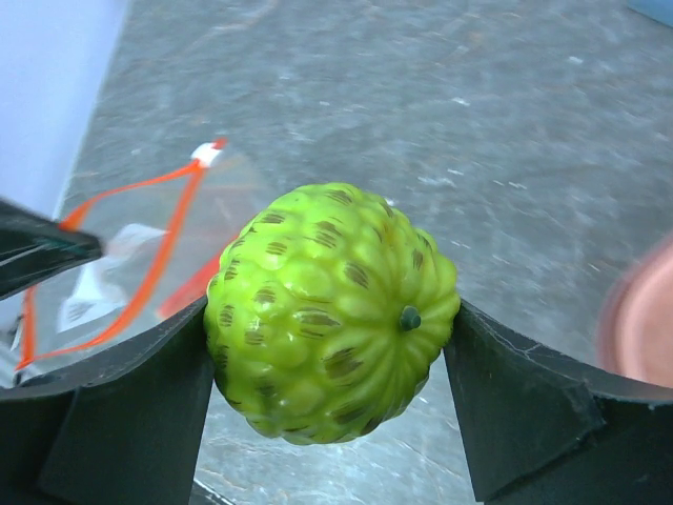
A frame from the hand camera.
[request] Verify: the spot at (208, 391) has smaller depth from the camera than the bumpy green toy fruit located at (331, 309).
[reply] No
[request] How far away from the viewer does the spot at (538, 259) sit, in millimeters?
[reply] 368 millimeters
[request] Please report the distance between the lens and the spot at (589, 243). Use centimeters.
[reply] 35.3 centimeters
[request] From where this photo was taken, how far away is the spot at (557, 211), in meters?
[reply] 0.368 meters
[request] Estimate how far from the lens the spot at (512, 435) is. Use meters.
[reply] 0.089 meters
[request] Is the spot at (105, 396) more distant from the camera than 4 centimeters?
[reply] Yes
